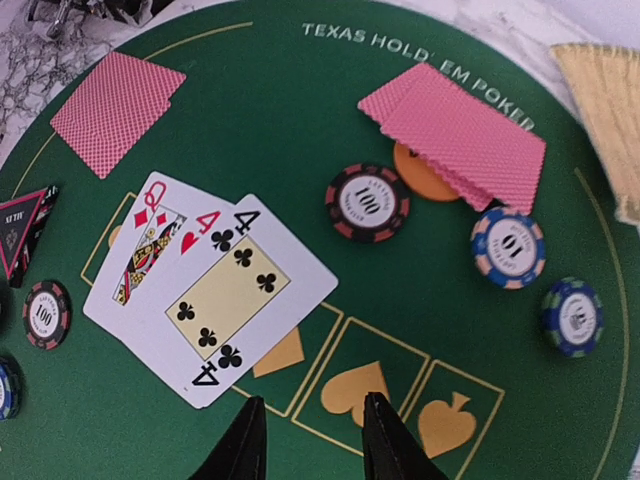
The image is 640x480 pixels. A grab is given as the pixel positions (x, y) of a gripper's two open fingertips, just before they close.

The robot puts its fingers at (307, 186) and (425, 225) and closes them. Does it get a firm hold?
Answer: Yes

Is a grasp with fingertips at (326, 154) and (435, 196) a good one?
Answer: No

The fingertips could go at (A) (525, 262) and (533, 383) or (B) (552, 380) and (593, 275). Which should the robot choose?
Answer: B

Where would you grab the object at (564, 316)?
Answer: [[562, 260], [571, 375]]

